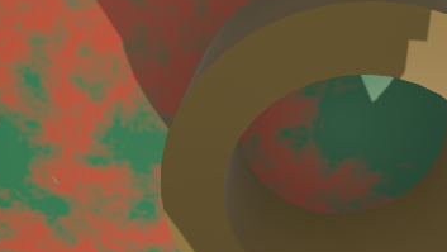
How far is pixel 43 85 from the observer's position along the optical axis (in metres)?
0.20

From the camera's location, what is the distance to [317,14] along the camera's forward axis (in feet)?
0.43

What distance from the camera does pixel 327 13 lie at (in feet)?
0.43

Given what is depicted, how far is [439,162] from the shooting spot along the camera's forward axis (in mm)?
191

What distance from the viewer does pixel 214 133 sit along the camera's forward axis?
0.484ft

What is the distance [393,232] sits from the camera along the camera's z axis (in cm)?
18.9

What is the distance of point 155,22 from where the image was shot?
18.6cm

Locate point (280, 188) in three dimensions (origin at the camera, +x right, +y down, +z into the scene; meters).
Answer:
(0.022, 0.024, 0.208)

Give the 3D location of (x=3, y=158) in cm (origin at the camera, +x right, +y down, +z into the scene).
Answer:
(-8.6, 1.3, 21.7)

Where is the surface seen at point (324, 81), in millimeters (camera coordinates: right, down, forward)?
(36, -16, 188)

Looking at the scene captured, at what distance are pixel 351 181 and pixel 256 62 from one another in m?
0.09

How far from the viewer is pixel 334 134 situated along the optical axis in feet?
0.64

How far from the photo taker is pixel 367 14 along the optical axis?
0.422 feet
